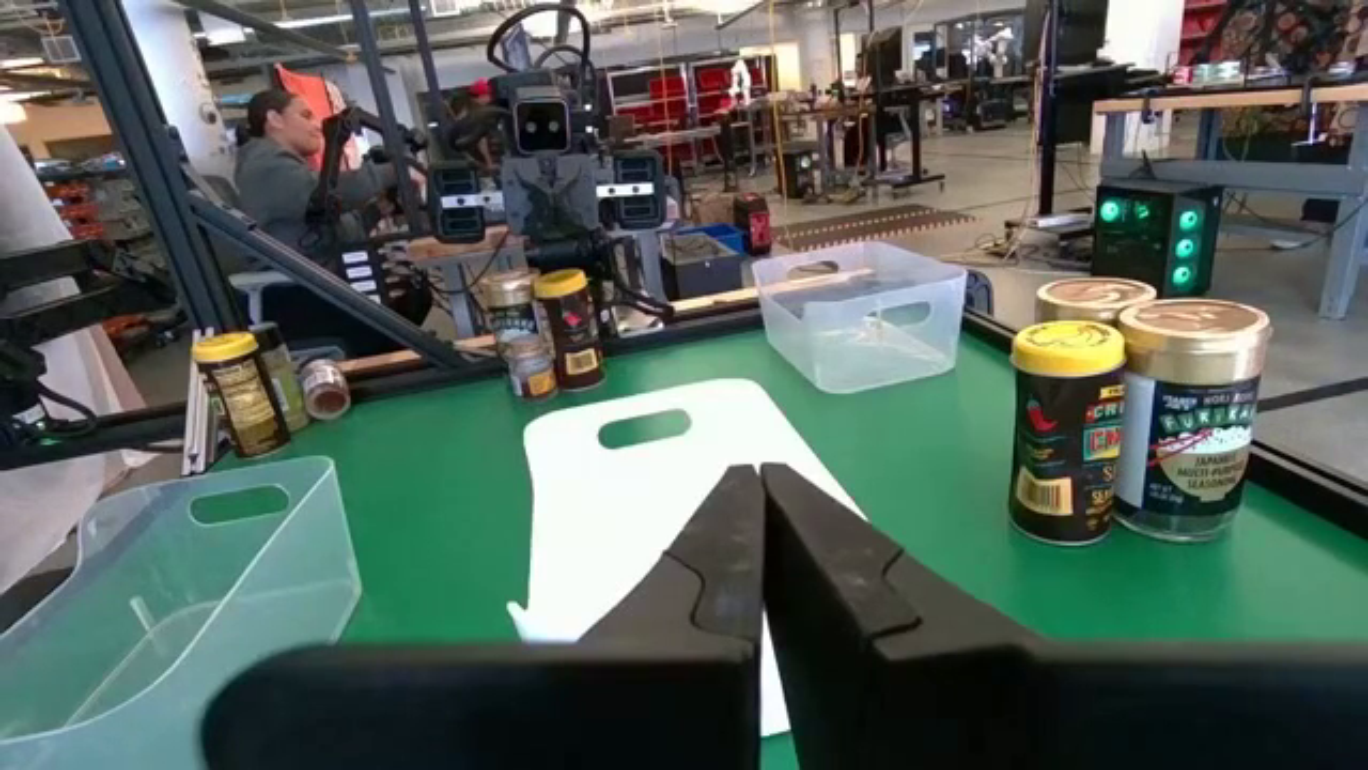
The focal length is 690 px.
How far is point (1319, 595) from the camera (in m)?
0.304
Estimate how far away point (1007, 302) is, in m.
3.209
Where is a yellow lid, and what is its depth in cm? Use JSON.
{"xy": [1061, 349], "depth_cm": 32.8}
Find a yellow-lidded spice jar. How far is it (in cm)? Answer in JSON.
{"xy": [1193, 339], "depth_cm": 30.9}
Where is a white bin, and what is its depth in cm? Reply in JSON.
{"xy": [862, 300], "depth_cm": 54.1}
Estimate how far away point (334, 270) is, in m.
2.089
